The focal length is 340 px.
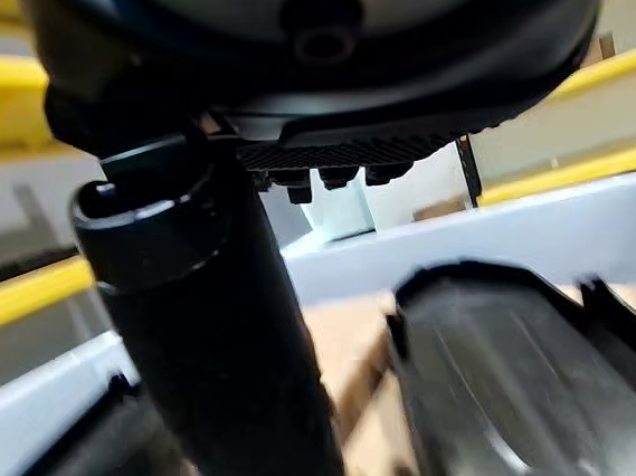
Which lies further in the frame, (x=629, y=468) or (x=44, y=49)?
(x=629, y=468)

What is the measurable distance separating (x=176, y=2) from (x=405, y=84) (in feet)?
0.11

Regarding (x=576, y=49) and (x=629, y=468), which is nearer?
(x=576, y=49)

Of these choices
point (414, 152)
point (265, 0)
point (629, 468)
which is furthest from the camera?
point (629, 468)

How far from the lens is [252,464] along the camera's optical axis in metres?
0.07

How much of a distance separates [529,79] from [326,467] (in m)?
0.09

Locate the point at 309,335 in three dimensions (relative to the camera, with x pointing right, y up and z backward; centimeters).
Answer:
(-0.2, -2.3, -7.6)

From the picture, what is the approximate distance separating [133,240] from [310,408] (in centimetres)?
5.0

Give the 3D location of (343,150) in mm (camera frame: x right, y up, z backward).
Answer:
(5, 18, -70)

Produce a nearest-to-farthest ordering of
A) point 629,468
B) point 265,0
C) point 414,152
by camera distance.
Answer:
point 265,0
point 414,152
point 629,468

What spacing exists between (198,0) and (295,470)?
3.46 inches

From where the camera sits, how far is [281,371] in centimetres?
6.6

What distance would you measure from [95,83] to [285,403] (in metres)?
0.07

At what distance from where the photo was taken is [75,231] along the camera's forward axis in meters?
0.05

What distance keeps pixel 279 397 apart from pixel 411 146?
0.06 meters

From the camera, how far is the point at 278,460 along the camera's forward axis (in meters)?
0.07

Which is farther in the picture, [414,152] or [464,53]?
[414,152]

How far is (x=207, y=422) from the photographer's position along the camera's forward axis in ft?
0.21

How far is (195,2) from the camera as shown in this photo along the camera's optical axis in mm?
43

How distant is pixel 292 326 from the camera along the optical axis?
6.9cm

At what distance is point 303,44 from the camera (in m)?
0.05

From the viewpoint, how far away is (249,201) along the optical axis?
0.202 feet

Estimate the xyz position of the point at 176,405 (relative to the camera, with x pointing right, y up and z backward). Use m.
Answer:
(-0.027, -0.032, -0.062)
